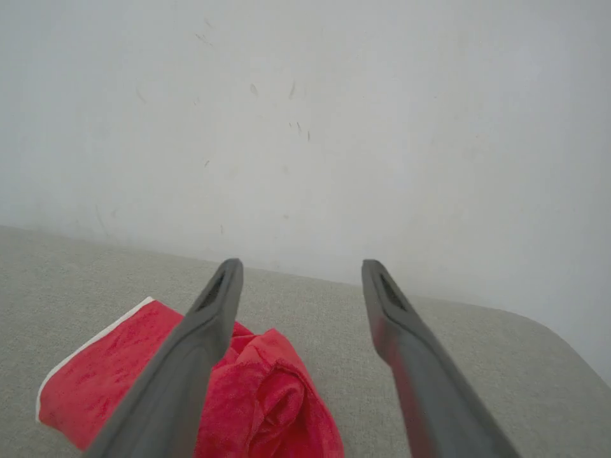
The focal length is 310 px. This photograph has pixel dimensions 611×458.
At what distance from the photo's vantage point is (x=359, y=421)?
0.26 meters

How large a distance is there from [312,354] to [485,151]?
42.9 cm

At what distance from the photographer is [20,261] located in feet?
1.35

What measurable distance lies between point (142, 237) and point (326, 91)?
473 millimetres

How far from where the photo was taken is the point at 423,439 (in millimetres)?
60

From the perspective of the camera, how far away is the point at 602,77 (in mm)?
456

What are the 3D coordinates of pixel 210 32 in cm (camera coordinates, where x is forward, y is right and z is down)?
(51.4, -15.0, -31.2)

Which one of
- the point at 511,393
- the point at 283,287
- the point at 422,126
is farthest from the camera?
the point at 422,126

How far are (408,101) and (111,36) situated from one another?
50.4cm

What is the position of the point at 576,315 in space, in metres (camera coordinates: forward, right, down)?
(0.581, 0.528, 0.167)

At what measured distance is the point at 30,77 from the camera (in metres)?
0.58

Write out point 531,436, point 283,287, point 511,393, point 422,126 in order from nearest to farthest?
point 531,436 → point 511,393 → point 283,287 → point 422,126

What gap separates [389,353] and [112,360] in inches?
9.12

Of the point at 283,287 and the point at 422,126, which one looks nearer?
the point at 283,287

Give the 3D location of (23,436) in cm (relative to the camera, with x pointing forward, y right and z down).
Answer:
(20.0, -19.9, 14.5)

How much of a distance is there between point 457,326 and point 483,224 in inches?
8.76

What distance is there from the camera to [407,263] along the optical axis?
0.60 metres

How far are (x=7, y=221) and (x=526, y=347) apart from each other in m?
1.04

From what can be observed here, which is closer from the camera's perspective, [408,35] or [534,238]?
[408,35]

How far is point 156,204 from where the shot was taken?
633 mm

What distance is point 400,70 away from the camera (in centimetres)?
49.4

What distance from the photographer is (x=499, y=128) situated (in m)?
0.50

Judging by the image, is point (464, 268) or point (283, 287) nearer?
point (283, 287)
